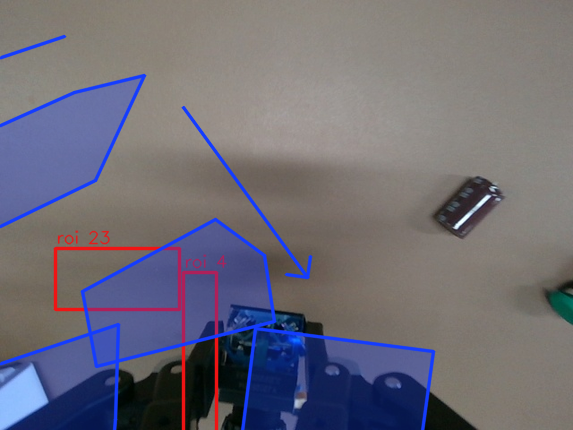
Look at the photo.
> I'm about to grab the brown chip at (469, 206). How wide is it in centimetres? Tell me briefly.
About 3.3 cm across.
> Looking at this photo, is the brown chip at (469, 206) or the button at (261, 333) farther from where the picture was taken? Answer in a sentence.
The farther one is the brown chip.
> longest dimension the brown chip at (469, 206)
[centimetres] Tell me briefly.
About 5.3 cm, I think.
